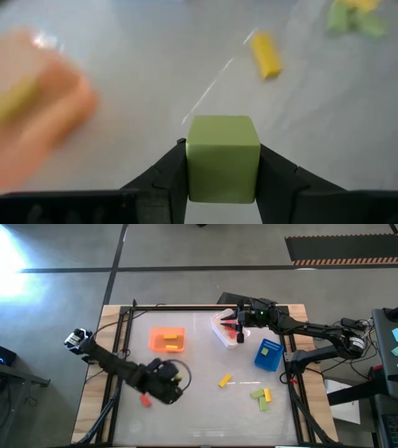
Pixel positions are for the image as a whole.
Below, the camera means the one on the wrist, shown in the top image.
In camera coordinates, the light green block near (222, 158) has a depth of 8.3 centimetres.
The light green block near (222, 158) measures 3.0 centimetres across.
